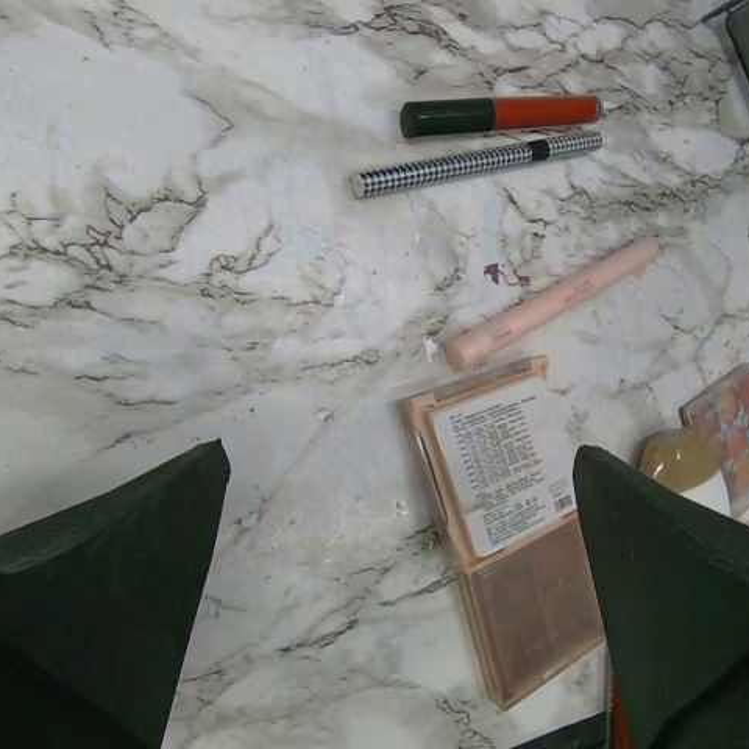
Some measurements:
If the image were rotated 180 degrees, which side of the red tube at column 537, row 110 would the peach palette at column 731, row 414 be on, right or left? Left.
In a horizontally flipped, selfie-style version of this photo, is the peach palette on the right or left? Left.
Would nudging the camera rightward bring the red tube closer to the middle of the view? Yes.
